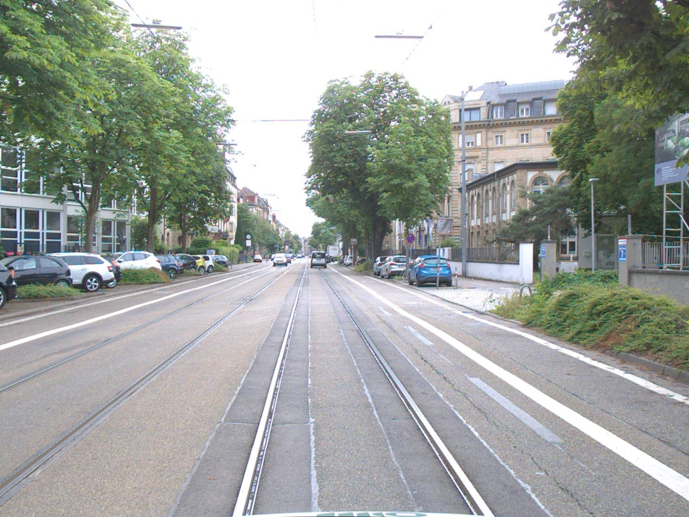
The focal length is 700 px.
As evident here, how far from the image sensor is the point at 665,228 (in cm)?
2068

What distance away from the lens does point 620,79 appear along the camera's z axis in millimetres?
11612

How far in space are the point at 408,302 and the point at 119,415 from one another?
16762mm

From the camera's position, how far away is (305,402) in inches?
282

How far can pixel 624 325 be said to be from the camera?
11857mm

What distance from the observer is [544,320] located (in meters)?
15.4

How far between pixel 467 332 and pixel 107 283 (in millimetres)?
18875

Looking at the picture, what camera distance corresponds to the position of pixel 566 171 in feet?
170

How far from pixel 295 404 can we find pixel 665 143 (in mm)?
17514

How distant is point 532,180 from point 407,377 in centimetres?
4684

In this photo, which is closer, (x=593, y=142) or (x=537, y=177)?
(x=593, y=142)

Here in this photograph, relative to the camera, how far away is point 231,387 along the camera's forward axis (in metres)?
7.85

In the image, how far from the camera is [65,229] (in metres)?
47.8

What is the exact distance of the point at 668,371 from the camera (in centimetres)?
991

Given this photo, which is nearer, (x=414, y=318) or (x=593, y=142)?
(x=414, y=318)

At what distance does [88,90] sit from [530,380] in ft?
53.8

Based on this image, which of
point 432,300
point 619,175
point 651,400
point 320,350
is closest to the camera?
point 651,400

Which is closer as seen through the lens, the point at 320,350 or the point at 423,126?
the point at 320,350

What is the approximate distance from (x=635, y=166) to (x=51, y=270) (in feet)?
83.5

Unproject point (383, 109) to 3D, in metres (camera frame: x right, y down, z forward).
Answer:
(3.39, -12.23, 59.93)

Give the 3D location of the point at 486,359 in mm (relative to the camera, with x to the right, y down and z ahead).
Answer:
(2089, 1424, 10272)

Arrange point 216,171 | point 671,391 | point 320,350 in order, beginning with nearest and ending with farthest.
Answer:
point 671,391 < point 320,350 < point 216,171

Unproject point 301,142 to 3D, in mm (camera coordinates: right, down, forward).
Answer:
(-3593, -9237, 57993)
